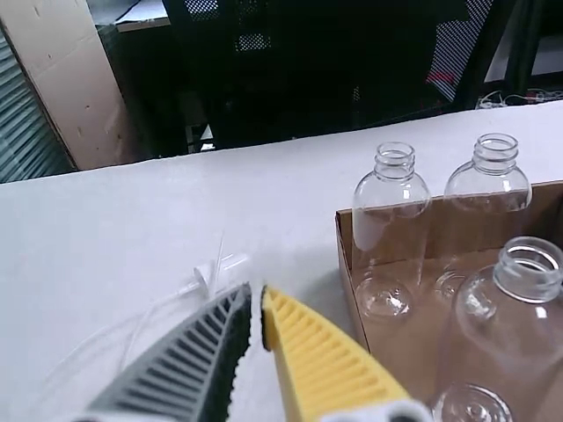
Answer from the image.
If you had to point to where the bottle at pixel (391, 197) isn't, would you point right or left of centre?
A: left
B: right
A
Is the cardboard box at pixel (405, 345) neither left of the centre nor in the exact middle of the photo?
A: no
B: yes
B
